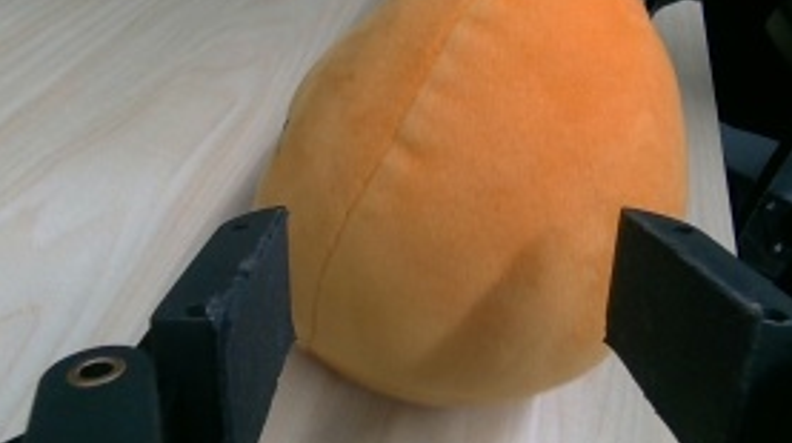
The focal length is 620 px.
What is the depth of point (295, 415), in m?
0.18
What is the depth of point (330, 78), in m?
0.16
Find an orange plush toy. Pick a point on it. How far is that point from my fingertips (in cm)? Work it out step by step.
Where the fingertips would meet: pixel (450, 253), depth ≈ 11.4 cm
Orange plush toy: pixel (484, 127), depth ≈ 14.4 cm
Forward = object depth − fingertip depth = 14.4 − 11.4 = 3.0 cm
Right of the fingertips ≈ 1.1 cm
Down from the fingertips ≈ -2.7 cm
Straight-line distance = √(forward² + right² + down²) = √(3.0² + 1.1² + (-2.7)²) = 4.2 cm
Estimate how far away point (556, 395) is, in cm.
20.6
